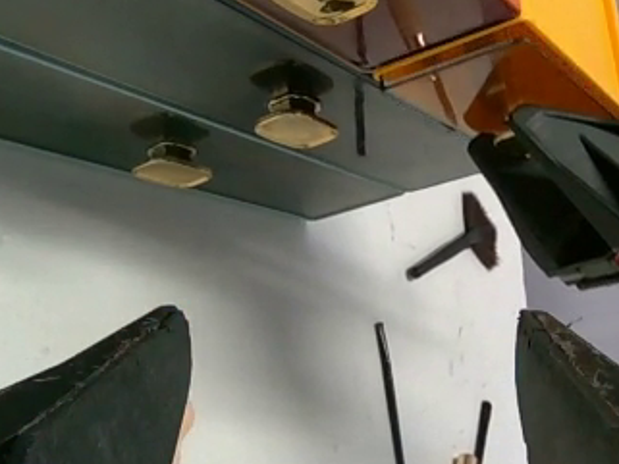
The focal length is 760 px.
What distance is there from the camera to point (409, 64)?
0.31 metres

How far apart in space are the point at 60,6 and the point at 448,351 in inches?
19.16

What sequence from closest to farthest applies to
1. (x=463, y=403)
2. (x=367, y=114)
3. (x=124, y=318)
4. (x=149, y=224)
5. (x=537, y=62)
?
(x=537, y=62) → (x=367, y=114) → (x=124, y=318) → (x=149, y=224) → (x=463, y=403)

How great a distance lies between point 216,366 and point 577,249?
0.21 metres

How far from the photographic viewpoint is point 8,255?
35.3 cm

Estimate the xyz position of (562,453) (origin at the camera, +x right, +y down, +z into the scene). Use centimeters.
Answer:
(3.7, 3.2, 10.7)

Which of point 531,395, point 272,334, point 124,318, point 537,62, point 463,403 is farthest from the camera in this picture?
point 463,403

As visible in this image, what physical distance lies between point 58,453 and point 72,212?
12.13 inches

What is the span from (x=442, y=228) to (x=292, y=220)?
0.751 feet

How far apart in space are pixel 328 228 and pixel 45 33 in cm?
31.2

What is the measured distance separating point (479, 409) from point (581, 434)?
0.61 metres

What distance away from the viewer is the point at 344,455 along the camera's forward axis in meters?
0.51

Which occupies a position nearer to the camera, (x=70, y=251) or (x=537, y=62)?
(x=537, y=62)

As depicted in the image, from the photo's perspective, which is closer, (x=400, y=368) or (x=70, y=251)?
(x=70, y=251)

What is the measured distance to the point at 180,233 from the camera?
439mm

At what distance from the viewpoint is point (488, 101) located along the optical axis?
350 mm

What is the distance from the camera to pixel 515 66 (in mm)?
316

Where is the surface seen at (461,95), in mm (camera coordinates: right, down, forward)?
(70, -62, 342)

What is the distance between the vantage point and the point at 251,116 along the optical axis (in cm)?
35.2

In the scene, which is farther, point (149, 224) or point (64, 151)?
point (149, 224)

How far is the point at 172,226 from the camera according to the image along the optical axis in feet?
1.43

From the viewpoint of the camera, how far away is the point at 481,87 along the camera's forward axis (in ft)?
1.10

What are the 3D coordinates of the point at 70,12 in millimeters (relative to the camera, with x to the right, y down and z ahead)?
(-79, -73, 260)
